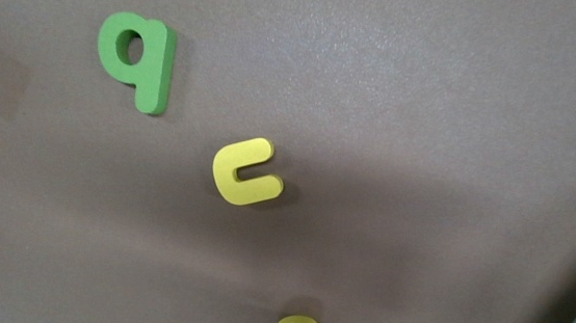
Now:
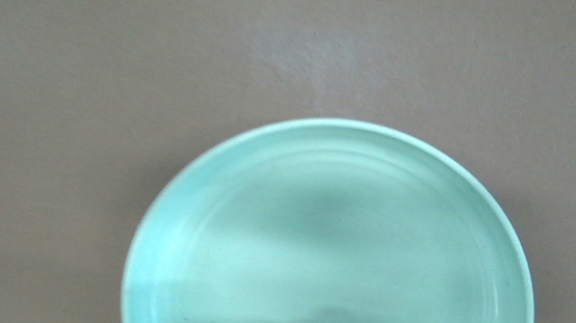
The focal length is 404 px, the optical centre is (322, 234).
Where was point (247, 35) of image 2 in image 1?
out of view
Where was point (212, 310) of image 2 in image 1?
out of view
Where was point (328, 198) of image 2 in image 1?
out of view
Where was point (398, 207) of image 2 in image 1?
out of view
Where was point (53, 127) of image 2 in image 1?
[477, 118]
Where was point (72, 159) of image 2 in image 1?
[487, 164]
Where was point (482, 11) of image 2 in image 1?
out of view
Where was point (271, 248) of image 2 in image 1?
out of view
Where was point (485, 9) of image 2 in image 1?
out of view
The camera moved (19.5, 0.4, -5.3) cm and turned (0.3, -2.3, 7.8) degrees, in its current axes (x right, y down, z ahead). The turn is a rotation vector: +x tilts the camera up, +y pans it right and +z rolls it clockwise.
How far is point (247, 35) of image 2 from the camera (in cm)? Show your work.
Match in image 1: out of view, so can't triangulate
Depth ≈ 18.8 cm
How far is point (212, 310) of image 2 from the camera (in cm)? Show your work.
Match in image 1: out of view, so can't triangulate
Depth ≈ 21.7 cm
